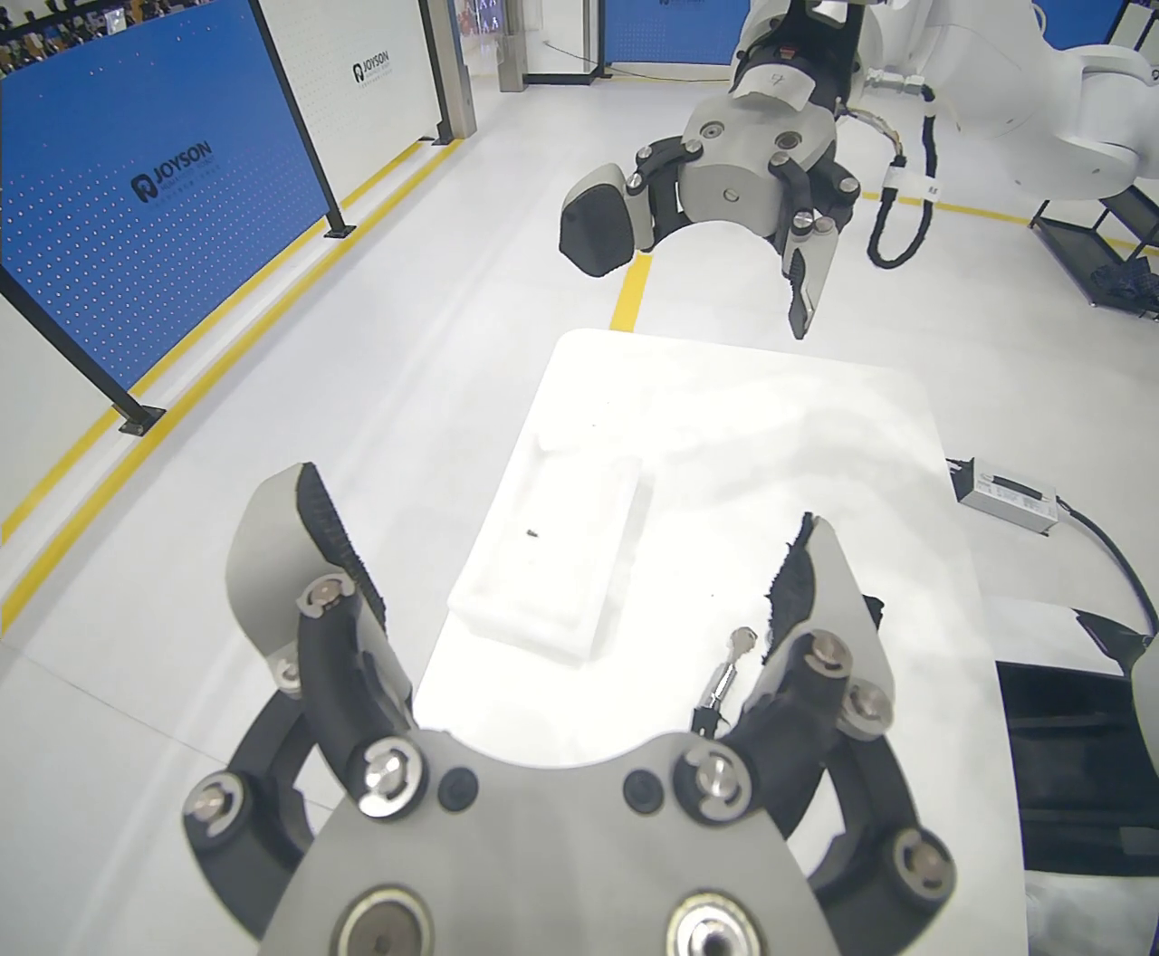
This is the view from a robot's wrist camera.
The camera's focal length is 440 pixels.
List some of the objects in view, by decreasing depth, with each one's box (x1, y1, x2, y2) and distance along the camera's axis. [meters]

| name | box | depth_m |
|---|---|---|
| blue perforated partition panel | [605, 0, 749, 64] | 3.606 |
| silver power adapter box | [952, 458, 1059, 534] | 1.149 |
| white plastic tray | [448, 441, 642, 662] | 0.506 |

